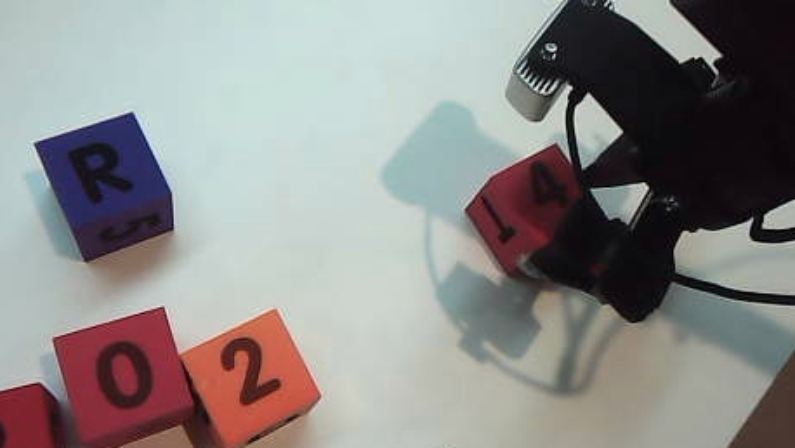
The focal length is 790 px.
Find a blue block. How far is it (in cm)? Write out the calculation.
Location: (106, 179)
Edge pixels: (85, 128), (133, 241)
Size in pixels = sqrt((133 - 85)**2 + (241 - 128)**2) = 123 px
True size ~ 6.4 cm
Depth = focal length * true size / size in pixels = 790 * 6.4 / 123 = 41.1 cm
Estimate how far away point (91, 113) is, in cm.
45.8
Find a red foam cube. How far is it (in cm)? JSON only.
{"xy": [516, 210], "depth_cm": 44.6}
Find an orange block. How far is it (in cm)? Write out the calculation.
Location: (250, 375)
Edge pixels: (203, 404), (299, 356)
Size in pixels = sqrt((299 - 203)**2 + (404 - 356)**2) = 107 px
True size ~ 5.0 cm
Depth = focal length * true size / size in pixels = 790 * 5.0 / 107 = 36.9 cm
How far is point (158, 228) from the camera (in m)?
0.434
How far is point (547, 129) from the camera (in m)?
0.531
